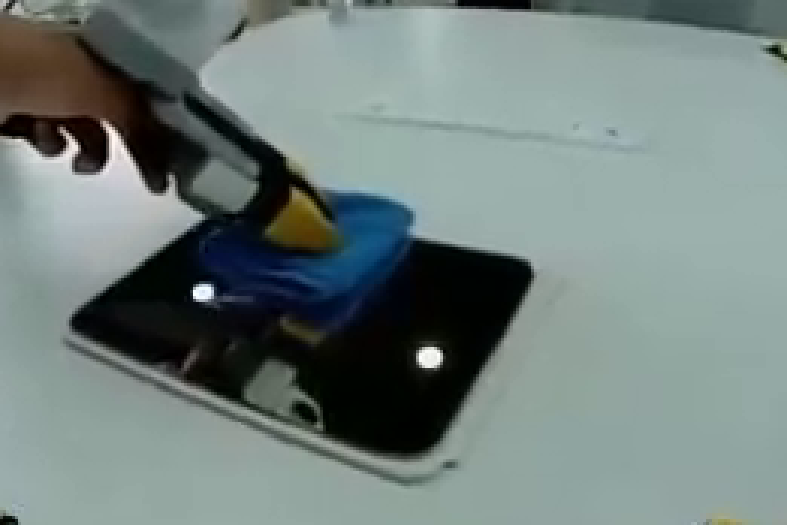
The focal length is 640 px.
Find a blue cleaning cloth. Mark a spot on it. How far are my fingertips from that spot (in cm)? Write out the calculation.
Where the fingertips would meet: at (374, 501), depth ~ 12.8 cm
Blue cleaning cloth: at (312, 288), depth ~ 33.1 cm
Forward = object depth - fingertip depth = 33.1 - 12.8 = 20.3 cm
Right of the fingertips ~ -1.6 cm
Down from the fingertips ~ -3.2 cm
Distance = sqrt(forward**2 + right**2 + down**2) = sqrt(20.3**2 + (-1.6)**2 + (-3.2)**2) = 20.6 cm
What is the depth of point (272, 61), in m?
0.889
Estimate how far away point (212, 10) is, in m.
0.290
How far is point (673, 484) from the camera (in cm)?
20.5
